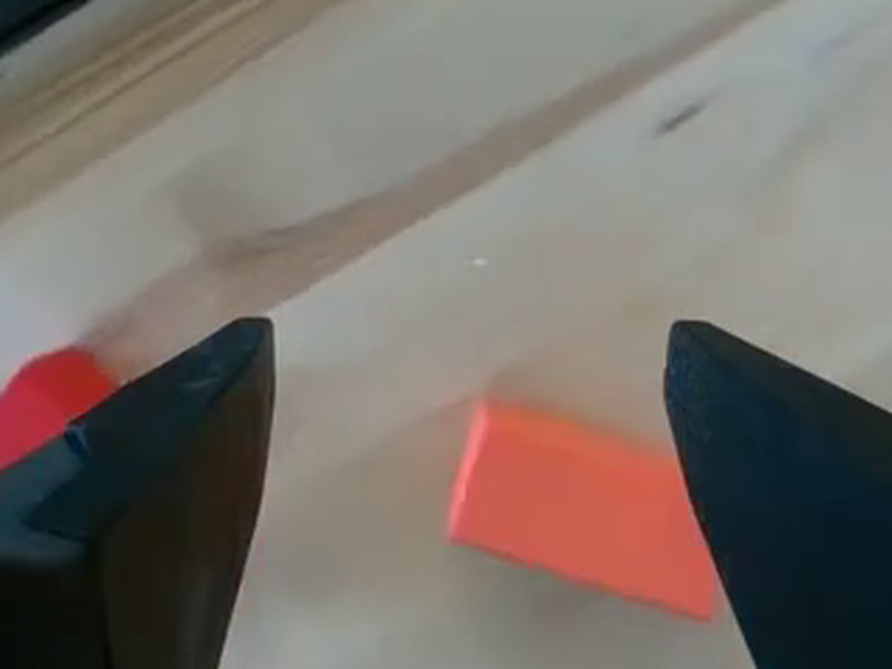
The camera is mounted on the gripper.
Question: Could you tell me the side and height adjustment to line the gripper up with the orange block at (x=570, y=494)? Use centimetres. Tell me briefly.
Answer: Go 2.9 cm to the right and 8.3 cm down.

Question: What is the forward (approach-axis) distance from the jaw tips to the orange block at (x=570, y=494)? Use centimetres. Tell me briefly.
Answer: Roughly 8.4 cm.

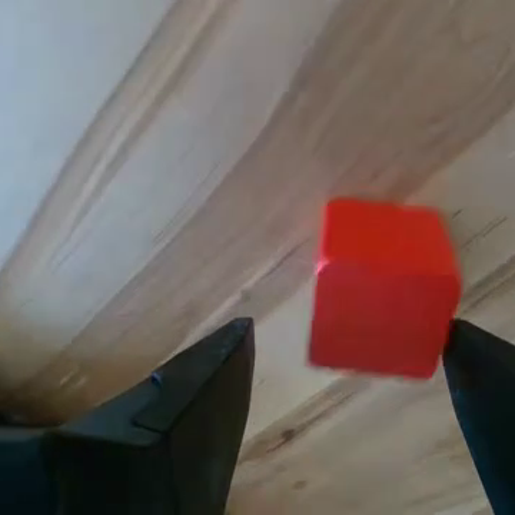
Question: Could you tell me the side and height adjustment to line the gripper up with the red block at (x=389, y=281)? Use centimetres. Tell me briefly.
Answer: Go 0.4 cm to the right and 2.1 cm up.

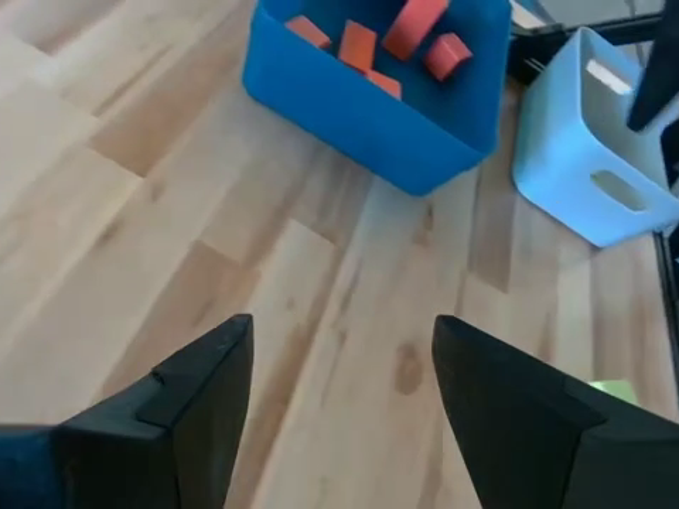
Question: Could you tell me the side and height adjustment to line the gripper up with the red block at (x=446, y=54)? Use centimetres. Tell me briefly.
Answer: Go 11.8 cm to the right and 9.0 cm up.

